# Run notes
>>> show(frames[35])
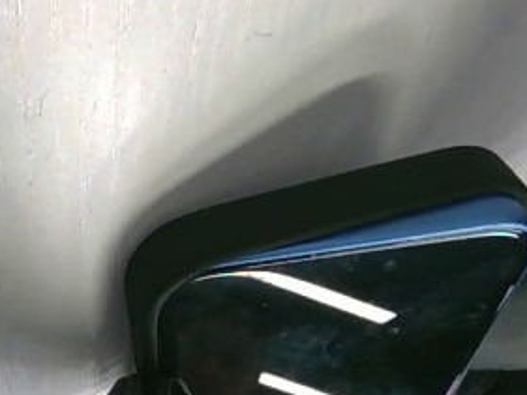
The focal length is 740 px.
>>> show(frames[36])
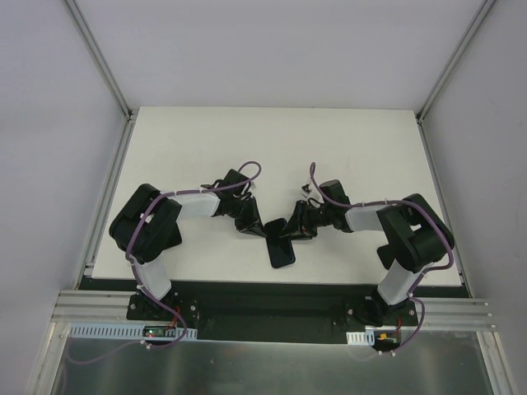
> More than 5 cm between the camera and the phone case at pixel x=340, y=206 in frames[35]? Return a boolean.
true
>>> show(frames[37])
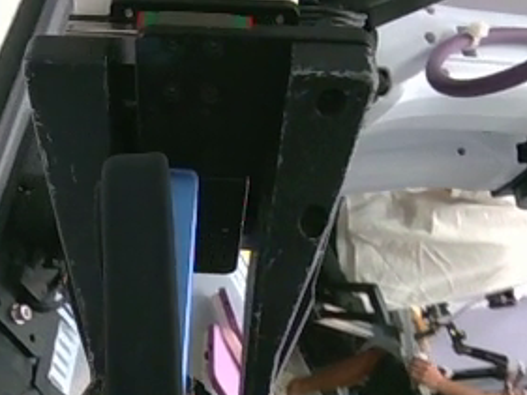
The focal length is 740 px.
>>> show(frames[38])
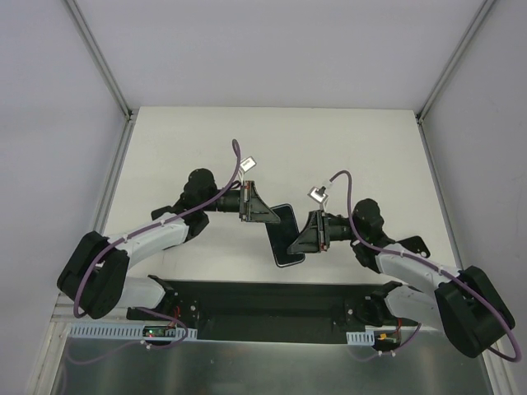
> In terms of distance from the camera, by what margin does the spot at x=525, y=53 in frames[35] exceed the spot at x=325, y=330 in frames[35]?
Roughly 5.4 cm.
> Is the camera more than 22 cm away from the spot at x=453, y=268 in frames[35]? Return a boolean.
false
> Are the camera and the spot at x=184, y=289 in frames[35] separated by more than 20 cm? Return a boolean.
false
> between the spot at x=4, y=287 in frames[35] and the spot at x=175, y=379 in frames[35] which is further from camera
The spot at x=175, y=379 in frames[35], it's more distant.
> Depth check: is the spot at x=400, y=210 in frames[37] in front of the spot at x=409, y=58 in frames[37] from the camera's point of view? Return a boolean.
false
